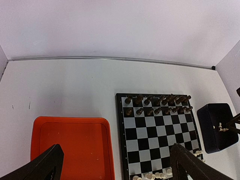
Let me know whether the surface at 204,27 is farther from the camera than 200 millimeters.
yes

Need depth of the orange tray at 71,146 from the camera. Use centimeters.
29.2 centimeters

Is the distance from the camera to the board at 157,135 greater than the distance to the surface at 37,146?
yes

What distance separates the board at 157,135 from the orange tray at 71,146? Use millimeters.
239 millimeters

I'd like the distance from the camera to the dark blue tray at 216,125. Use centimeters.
41.5 centimeters

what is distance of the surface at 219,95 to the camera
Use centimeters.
52.2 centimeters

